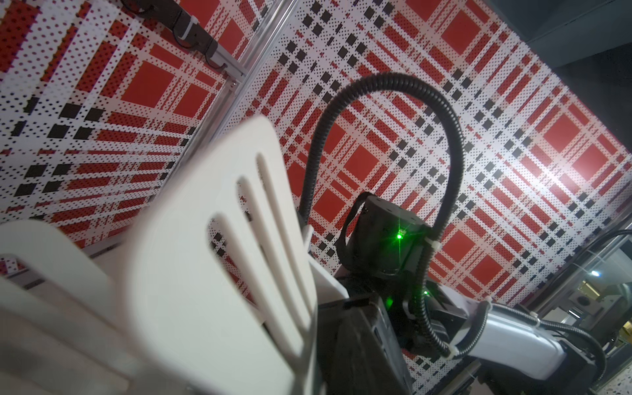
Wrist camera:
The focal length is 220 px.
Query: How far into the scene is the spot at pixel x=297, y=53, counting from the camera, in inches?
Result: 22.0 in or so.
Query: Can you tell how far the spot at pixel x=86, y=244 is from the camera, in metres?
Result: It's roughly 0.466 m from the lens.
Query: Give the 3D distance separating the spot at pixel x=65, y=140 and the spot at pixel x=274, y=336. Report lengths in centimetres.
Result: Best guess: 44.7 cm.
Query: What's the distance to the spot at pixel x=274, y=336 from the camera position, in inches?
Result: I'd say 2.7 in.
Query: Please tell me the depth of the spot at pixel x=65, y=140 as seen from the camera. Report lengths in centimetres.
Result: Approximately 31.9 cm.
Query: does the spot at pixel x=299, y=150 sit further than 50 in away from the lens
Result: no
